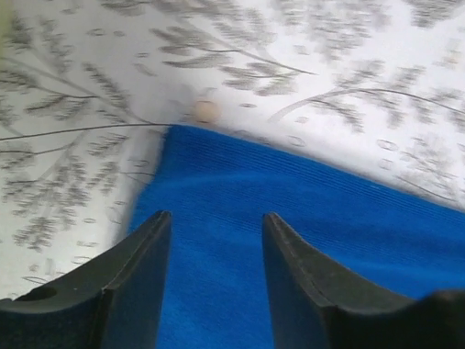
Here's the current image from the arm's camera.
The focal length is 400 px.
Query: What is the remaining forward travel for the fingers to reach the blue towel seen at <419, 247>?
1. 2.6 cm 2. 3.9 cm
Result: 2. 3.9 cm
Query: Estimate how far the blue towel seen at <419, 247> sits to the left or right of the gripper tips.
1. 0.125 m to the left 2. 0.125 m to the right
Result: 2. 0.125 m to the right
